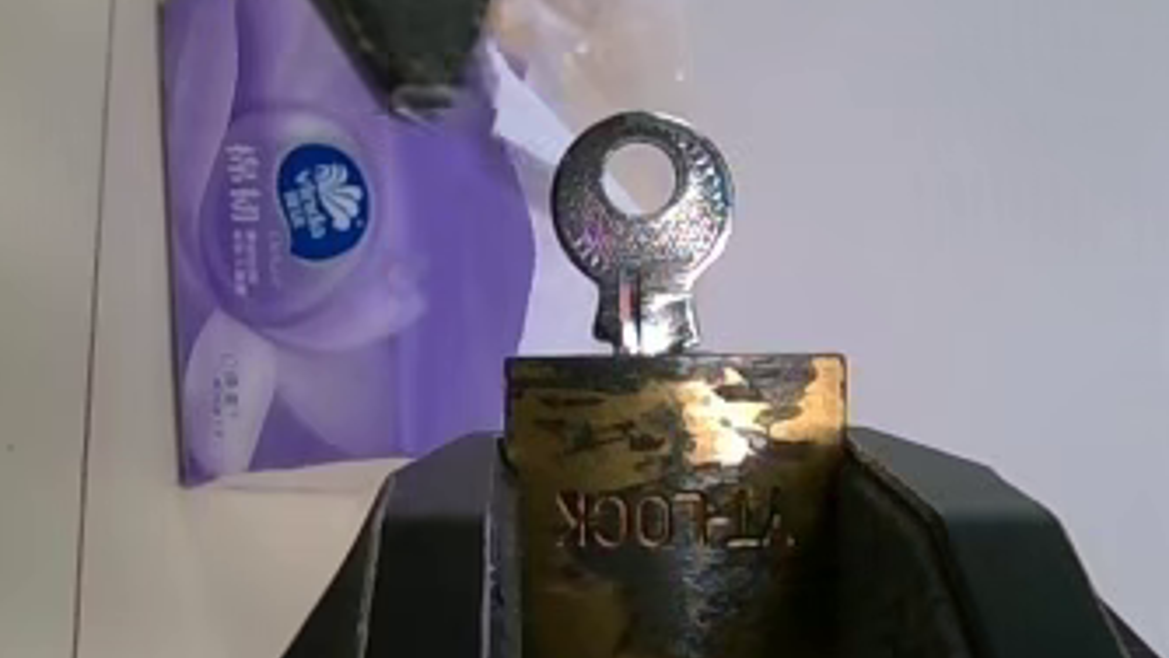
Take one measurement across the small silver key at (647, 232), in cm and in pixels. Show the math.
True size ≈ 1.2 cm
Edges: (558, 232), (726, 232)
Size in pixels = 726 − 558 = 168 px
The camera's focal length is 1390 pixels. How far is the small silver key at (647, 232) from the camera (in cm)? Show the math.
Distance from the camera = focal length × true size ÷ size in pixels = 1390 × 1.2 ÷ 168 = 9.9 cm
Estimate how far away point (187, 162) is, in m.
0.338
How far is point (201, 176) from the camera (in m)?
0.336
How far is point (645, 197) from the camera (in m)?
0.101
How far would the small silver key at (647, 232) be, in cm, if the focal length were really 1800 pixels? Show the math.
Distance from the camera = focal length × true size ÷ size in pixels = 1800 × 1.2 ÷ 168 = 12.9 cm
